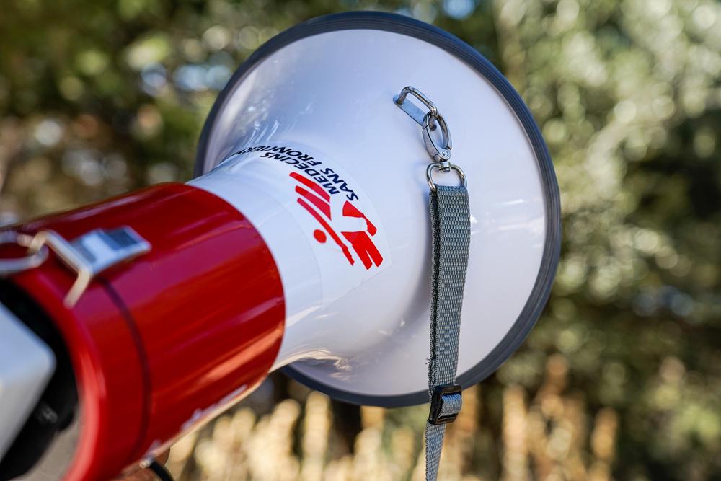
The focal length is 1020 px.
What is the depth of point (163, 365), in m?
0.430
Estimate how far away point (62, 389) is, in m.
0.415
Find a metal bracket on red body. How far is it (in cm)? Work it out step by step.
Pixel: (90, 254)
Edge pixels: (31, 252), (149, 244)
Size in the image = sqrt((149 - 31)^2 + (252 - 244)^2) = 118 px
True size ≈ 4.9 cm
Distance from the camera = focal length * true size / size in the image = 1020 * 4.9 / 118 = 42.4 cm
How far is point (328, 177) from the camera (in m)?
0.530
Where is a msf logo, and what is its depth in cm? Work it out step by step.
Pixel: (341, 219)
Edge pixels: (290, 175), (380, 264)
Size in the image = sqrt((380 - 290)^2 + (264 - 175)^2) = 127 px
True size ≈ 6.4 cm
Distance from the camera = focal length * true size / size in the image = 1020 * 6.4 / 127 = 51.4 cm
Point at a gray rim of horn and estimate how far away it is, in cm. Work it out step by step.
Pixel: (523, 118)
Edge pixels: (353, 11), (506, 358)
Size in the image = sqrt((506 - 353)^2 + (358 - 11)^2) = 379 px
True size ≈ 22.0 cm
Distance from the camera = focal length * true size / size in the image = 1020 * 22.0 / 379 = 59.2 cm
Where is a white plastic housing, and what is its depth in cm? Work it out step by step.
Pixel: (393, 187)
Edge pixels: (306, 37), (459, 374)
Size in the image = sqrt((459 - 306)^2 + (374 - 37)^2) = 370 px
True size ≈ 20.8 cm
Distance from the camera = focal length * true size / size in the image = 1020 * 20.8 / 370 = 57.3 cm
